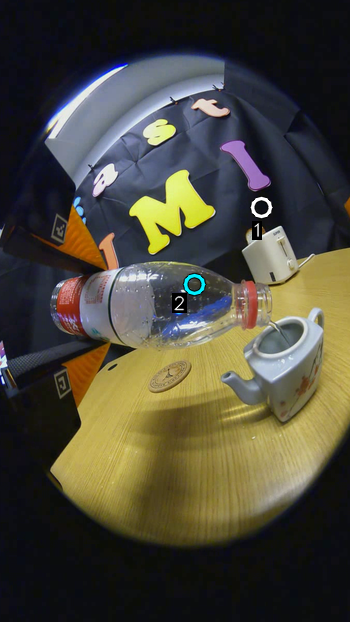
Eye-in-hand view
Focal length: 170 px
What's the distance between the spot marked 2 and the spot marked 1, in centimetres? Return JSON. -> {"estimate_cm": 75.3}
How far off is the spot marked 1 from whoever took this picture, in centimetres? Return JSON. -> {"estimate_cm": 52.5}
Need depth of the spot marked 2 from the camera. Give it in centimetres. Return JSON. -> {"estimate_cm": 8.4}
